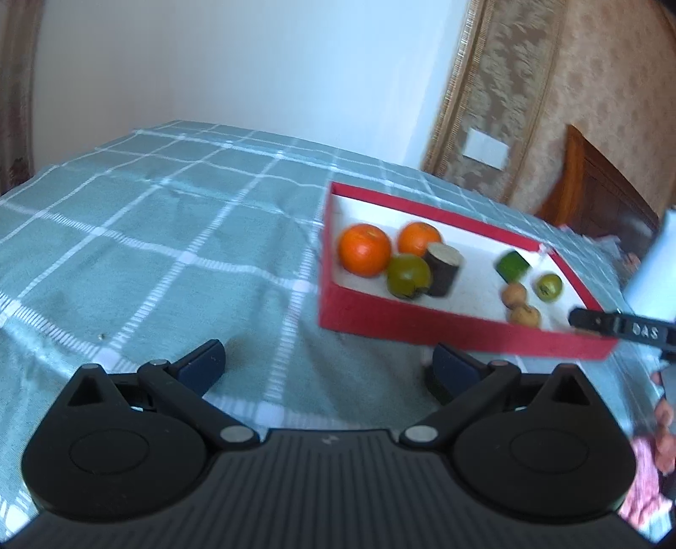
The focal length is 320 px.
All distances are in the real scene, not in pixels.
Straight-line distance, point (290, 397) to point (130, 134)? 0.55 m.
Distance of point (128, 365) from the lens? 0.13 m.
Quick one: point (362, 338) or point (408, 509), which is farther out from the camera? Point (362, 338).
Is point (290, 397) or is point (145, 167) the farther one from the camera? Point (145, 167).
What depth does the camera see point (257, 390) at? 0.15 m.
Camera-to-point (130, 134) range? 0.45 m.
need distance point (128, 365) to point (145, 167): 0.30 m.
